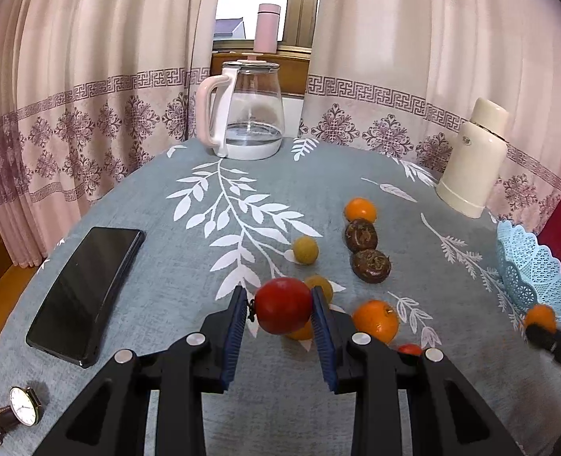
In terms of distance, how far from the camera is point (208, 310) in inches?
7.33

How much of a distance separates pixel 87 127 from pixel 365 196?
2.604ft

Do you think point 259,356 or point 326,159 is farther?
point 326,159

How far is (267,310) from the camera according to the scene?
0.104 meters

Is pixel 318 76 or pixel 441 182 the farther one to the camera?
pixel 318 76

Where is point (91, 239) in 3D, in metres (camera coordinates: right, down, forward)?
(-0.211, 0.012, 0.213)

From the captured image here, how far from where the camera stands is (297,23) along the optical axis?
1.882 feet

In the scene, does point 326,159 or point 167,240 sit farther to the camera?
point 326,159

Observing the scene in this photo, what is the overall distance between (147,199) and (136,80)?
50.1 cm

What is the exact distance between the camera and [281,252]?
0.257 meters

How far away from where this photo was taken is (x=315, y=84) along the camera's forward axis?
1.655 ft

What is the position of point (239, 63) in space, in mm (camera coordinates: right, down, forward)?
(-71, -290, 356)

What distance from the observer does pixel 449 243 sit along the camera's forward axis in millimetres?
304

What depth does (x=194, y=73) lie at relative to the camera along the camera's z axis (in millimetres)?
536

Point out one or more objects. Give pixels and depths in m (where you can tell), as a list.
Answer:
- grey leaf-print tablecloth (173, 296): 0.190 m
- black phone (85, 290): 0.162 m
- glass kettle (247, 111)
- basket (533, 266)
- wristwatch (21, 407)
- round red fruit (284, 305): 0.103 m

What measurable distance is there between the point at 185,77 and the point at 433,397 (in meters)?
0.721

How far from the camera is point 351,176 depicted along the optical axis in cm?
43.0

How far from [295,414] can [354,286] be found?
136 mm
